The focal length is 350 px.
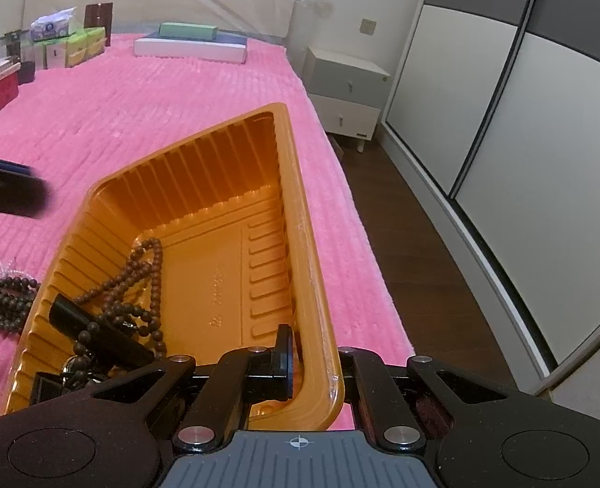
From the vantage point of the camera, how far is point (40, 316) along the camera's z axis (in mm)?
187

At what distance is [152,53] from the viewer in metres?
0.880

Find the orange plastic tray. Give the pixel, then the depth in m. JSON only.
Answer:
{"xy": [299, 225], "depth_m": 0.149}

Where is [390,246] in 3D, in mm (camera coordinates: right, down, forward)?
(337, 10, 1286)

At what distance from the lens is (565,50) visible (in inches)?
29.22

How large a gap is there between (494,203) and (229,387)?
4.301ft

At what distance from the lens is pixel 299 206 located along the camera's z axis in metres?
0.159

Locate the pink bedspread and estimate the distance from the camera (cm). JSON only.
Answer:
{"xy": [135, 112], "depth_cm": 54.4}

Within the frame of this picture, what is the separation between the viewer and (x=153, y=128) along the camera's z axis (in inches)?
19.89

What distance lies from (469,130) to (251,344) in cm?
140.5

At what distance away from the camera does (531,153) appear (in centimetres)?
96.0

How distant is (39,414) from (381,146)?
2082 mm

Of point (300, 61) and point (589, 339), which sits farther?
point (300, 61)

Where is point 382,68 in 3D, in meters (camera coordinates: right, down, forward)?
(0.485, -1.032, 1.841)

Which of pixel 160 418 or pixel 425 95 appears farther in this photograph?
pixel 425 95

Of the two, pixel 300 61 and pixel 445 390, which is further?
pixel 300 61

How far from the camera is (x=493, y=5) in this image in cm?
102.4

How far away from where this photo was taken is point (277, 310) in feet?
0.683

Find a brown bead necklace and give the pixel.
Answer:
(144,281)

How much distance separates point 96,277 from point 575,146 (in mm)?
1157
